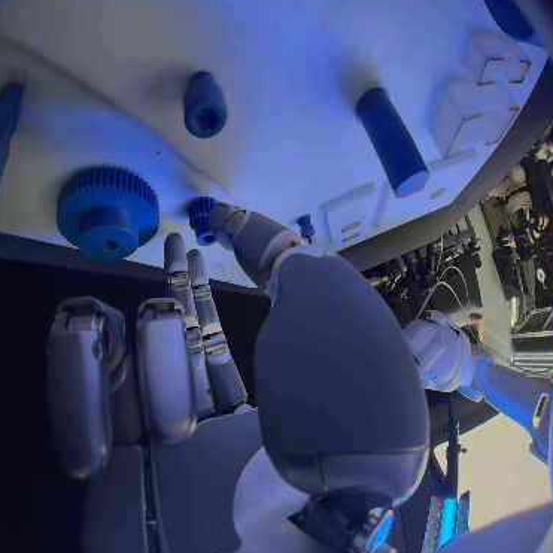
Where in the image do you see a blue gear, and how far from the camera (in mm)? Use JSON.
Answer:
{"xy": [108, 210], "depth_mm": 78}

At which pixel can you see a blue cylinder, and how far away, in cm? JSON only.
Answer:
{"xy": [391, 139], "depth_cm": 7.1}

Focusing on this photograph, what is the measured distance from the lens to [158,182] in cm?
9.7

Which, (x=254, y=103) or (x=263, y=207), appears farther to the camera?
(x=263, y=207)

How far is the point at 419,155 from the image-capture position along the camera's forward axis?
66mm

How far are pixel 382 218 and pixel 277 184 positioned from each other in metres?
0.17

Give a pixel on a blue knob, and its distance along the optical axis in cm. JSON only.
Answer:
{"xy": [204, 103], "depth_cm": 5.1}

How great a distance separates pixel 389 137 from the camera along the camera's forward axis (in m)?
0.07

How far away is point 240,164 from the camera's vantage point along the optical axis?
0.358ft

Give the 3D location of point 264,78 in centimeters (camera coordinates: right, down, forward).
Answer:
(-0.3, -6.5, 6.8)

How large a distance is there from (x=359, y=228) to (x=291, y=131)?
0.575 feet

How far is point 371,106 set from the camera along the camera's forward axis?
76 millimetres

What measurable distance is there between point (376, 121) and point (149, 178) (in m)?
0.11

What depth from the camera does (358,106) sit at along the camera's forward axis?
0.277ft

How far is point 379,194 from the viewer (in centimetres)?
18.7

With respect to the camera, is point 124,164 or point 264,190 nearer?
point 124,164

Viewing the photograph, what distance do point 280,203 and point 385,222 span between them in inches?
7.31

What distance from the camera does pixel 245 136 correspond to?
0.09 metres

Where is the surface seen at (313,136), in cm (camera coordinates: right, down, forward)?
(2.2, -6.4, 10.5)

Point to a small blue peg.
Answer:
(204,215)

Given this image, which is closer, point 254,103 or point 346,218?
point 254,103
